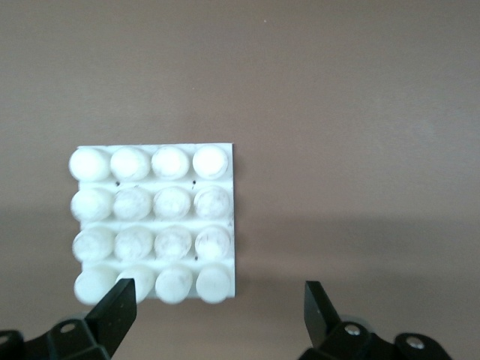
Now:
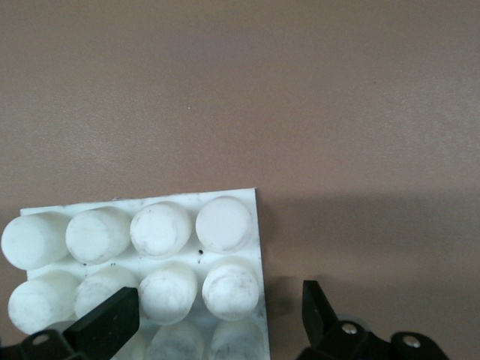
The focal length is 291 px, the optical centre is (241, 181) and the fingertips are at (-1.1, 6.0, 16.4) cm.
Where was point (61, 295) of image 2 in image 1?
[104, 199]
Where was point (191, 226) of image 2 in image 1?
[189, 162]
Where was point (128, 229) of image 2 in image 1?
[150, 160]
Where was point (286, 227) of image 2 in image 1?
[251, 171]
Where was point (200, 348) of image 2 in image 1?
[189, 240]
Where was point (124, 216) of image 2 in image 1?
[146, 154]
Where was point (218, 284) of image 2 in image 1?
[204, 196]
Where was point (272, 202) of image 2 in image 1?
[243, 153]
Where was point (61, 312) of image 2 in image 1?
[104, 210]
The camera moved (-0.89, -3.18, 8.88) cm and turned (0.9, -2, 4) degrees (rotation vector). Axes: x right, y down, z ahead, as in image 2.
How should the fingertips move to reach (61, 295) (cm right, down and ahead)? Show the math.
In image 1: (104, 199)
Lens distortion: small
Without the rotation = (104, 199) rotated by (-0.9, 2, -4) degrees = (118, 212)
Parallax in y = 212 - 295 = -83 px
Pixels from centre = 212 - 181 = 31 px
Depth = (focal length × move down - pixels from centre × move ahead) / parallax = (291 × (-3.18) - 31 × 8.88) / (-83) = (-925.38 - 275.28) / (-83) = -1200.66 / (-83) = 14.5 cm
Right of the camera ≈ -9.1 cm
Down from the camera ≈ 5.8 cm
From the fingertips = (right, down, depth) - fingertips = (-9.1, 5.8, 14.5) - (-1.1, 6.0, 16.4) = (-8.0, -0.2, -1.9) cm
Between the fingers? no
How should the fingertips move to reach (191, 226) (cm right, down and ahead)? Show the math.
In image 1: (189, 162)
Lens distortion: small
Without the rotation = (189, 162) rotated by (-0.9, 2, -4) degrees = (198, 170)
Parallax in y = 170 - 226 = -56 px
Pixels from centre = 170 - 181 = -11 px
Depth = (focal length × move down - pixels from centre × move ahead) / parallax = (291 × (-3.18) - (-11) × 8.88) / (-56) = (-925.38 - (-97.68)) / (-56) = -827.7 / (-56) = 14.8 cm
Right of the camera = (x - centre x) × depth / focal length = (191 - 241) × 14.8 / 291 = -2.5 cm
Down from the camera = (y - centre y) × depth / focal length = (226 - 181) × 14.8 / 291 = 2.3 cm
From the fingertips = (right, down, depth) - fingertips = (-2.5, 2.3, 14.8) - (-1.1, 6.0, 16.4) = (-1.4, -3.7, -1.6) cm
Between the fingers? no
